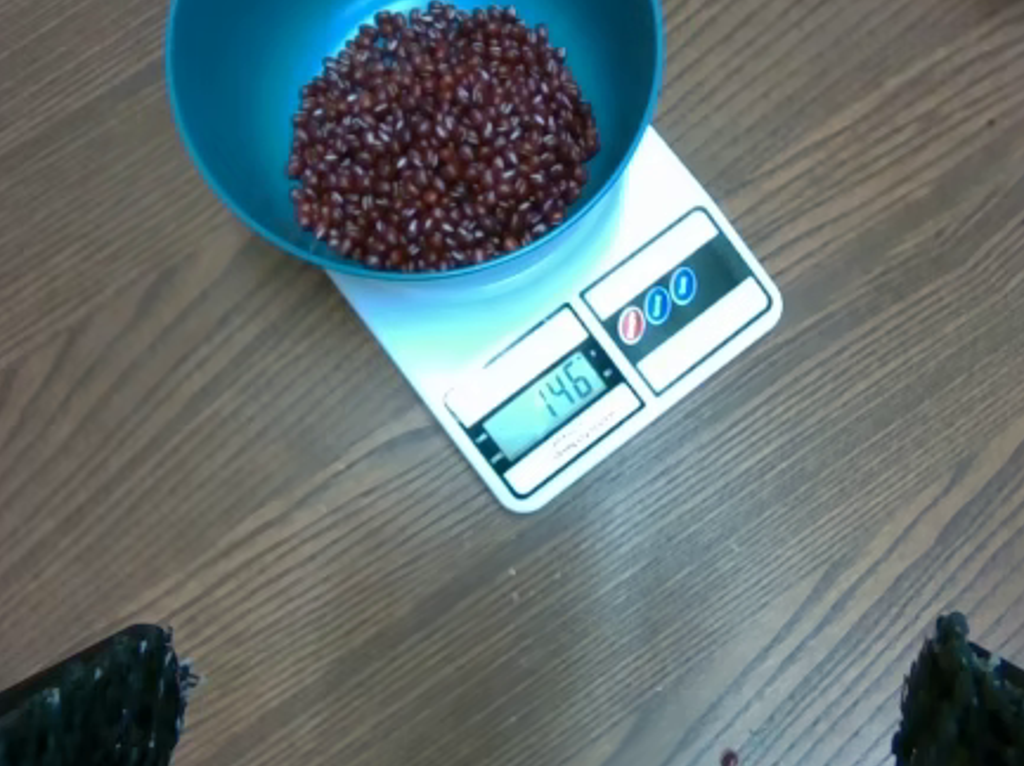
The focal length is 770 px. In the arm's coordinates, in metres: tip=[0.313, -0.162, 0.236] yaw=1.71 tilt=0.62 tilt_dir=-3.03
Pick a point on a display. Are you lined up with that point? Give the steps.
Display: pixel (549, 400)
Going straight down, the gripper lands at: (543, 566)
Offset right in the image ≈ 0.003 m
Offset up in the image ≈ 0.070 m
Image right, in the arm's axes = (cos(yaw), sin(yaw)) = (cos(1.71), sin(1.71)) = (-0.139, 0.990)
Image up, in the arm's axes = (-sin(yaw), cos(yaw)) = (-0.990, -0.139)
Move = offset right * image right + offset up * image up = 0.003 * (-0.139, 0.990) + 0.070 * (-0.990, -0.139) = (-0.070, -0.007) m
New position = tip + move = (0.313, -0.162) + (-0.070, -0.007) = (0.243, -0.169) m
Length of the move = sqrt((-0.070)^2 + (-0.007)^2) = 0.070 m
Lined up (within 0.02 m)? 0.070 >= 0.02, so no
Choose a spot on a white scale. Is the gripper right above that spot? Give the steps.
White scale: pixel (549, 351)
Going straight down, the gripper lands at: (543, 566)
Offset right in the image ≈ 0.002 m
Offset up in the image ≈ 0.092 m
Image right, in the arm's axes = (cos(yaw), sin(yaw)) = (cos(1.71), sin(1.71)) = (-0.139, 0.990)
Image up, in the arm's axes = (-sin(yaw), cos(yaw)) = (-0.990, -0.139)
Move = offset right * image right + offset up * image up = 0.002 * (-0.139, 0.990) + 0.092 * (-0.990, -0.139) = (-0.091, -0.011) m
New position = tip + move = (0.313, -0.162) + (-0.091, -0.011) = (0.222, -0.173) m
Length of the move = sqrt((-0.091)^2 + (-0.011)^2) = 0.092 m
Lined up (within 0.02 m)? 0.092 >= 0.02, so no
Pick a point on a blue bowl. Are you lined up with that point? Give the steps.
Blue bowl: pixel (261, 22)
Going straight down, the gripper lands at: (543, 566)
Offset right in the image ≈ -0.112 m
Offset up in the image ≈ 0.209 m
Image right, in the arm's axes = (cos(yaw), sin(yaw)) = (cos(1.71), sin(1.71)) = (-0.139, 0.990)
Image up, in the arm's axes = (-sin(yaw), cos(yaw)) = (-0.990, -0.139)
Move = offset right * image right + offset up * image up = -0.112 * (-0.139, 0.990) + 0.209 * (-0.990, -0.139) = (-0.191, -0.140) m
New position = tip + move = (0.313, -0.162) + (-0.191, -0.140) = (0.122, -0.302) m
Length of the move = sqrt((-0.191)^2 + (-0.140)^2) = 0.237 m
Lined up (within 0.02 m)? 0.237 >= 0.02, so no
